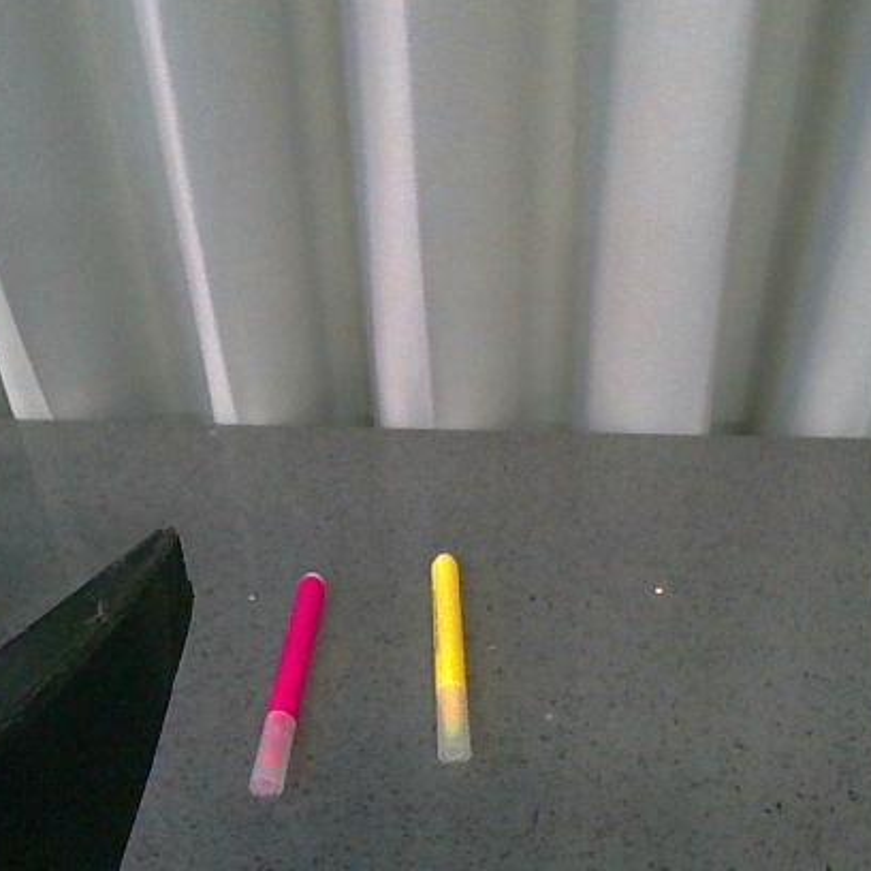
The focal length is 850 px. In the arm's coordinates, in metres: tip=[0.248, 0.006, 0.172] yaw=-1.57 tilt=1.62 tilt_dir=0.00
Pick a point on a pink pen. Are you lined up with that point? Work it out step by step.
Pink pen: at (289, 688)
Spot straight below the gripper: below the picture
Gap right in the picture ≈ -0.099 m
Gap up in the picture ≈ 0.229 m
Picture right, in the arm's axes = (cos(yaw), sin(yaw)) = (cos(-1.57), sin(-1.57)) = (0.001, -1.000)
Picture up, in the arm's axes = (-sin(yaw), cos(yaw)) = (1.000, 0.001)
Move = gap right × picture right + gap up × picture up = -0.099 × (0.001, -1.000) + 0.229 × (1.000, 0.001) = (0.229, 0.099) m
Target = tip + move = (0.248, 0.006) + (0.229, 0.099) = (0.477, 0.105) m
Length of the move = √(0.229² + 0.099²) = 0.249 m
Lined up (within 0.02 m)? 0.249 ≥ 0.02, so no
